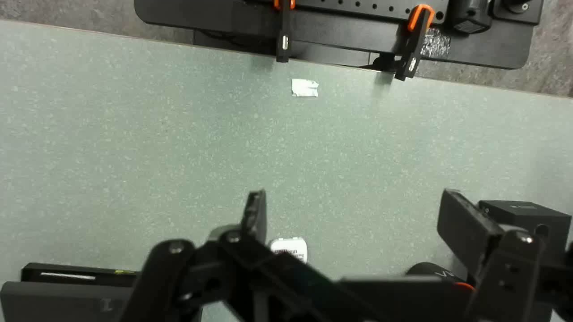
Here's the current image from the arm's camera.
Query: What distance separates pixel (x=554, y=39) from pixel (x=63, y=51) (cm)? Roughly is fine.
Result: 168cm.
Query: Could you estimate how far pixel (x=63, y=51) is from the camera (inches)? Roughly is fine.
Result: 18in.
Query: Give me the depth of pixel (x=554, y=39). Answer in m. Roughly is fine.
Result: 1.33m.
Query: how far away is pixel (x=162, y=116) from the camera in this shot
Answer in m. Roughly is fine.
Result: 0.48m.
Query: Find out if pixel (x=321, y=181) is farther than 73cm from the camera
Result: No.
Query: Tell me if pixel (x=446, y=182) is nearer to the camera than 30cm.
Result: No.
